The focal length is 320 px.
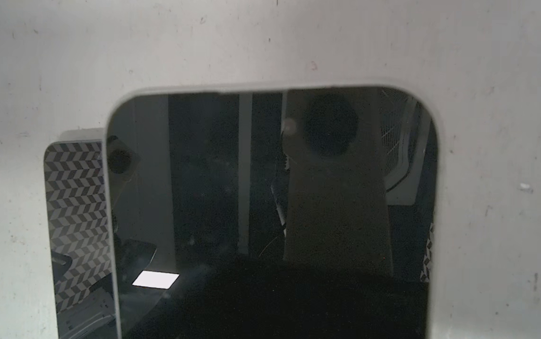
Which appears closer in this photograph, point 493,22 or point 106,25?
point 493,22

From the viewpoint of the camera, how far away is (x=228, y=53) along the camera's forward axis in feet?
0.485

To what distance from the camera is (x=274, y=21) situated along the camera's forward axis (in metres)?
0.141

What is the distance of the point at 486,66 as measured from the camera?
11.8 cm

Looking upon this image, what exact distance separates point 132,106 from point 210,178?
2.3 centimetres

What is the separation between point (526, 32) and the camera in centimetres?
11.5

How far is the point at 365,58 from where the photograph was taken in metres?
0.130

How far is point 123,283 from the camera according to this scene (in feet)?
0.239

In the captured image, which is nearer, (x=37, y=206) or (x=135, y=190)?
(x=135, y=190)

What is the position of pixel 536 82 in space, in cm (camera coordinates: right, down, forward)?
(9.2, -2.9, 11.4)

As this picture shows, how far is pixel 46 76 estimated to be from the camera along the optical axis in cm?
18.6

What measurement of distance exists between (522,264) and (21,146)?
0.873 feet

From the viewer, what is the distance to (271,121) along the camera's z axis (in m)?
0.065

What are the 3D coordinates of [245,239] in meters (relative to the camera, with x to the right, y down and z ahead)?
(-0.005, 0.014, 0.068)

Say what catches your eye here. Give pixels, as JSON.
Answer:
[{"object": "phone", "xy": [272, 179]}]

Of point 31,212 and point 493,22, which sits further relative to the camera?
point 31,212

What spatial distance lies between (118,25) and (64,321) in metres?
0.164

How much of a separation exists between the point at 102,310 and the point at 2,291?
0.334 ft
